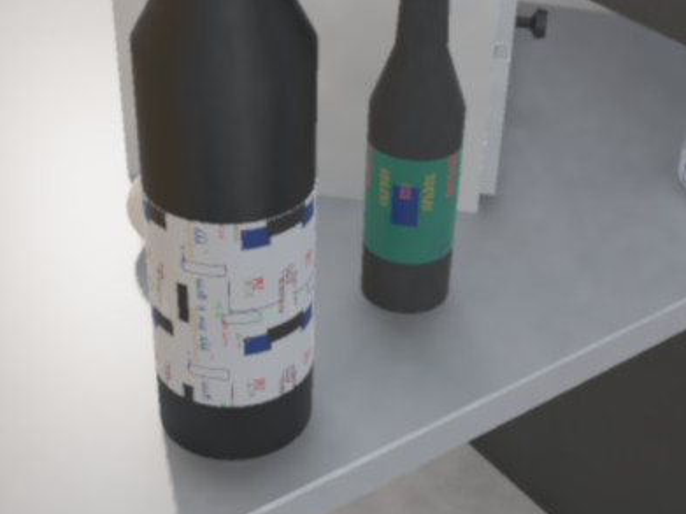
[request] The bottle at x=414, y=148 is how far from the camera, in inches?
[reply] 27 in
[request] The spot at x=292, y=28 is how far from the camera, in inches?
[reply] 21 in
[request] The spot at x=264, y=265 is how far from the camera, in inches?
[reply] 23 in
[request] The spot at x=500, y=504 is how far from the camera, in inches?
[reply] 71 in
[request] The spot at x=397, y=283 is how far from the camera, in inches?
[reply] 30 in
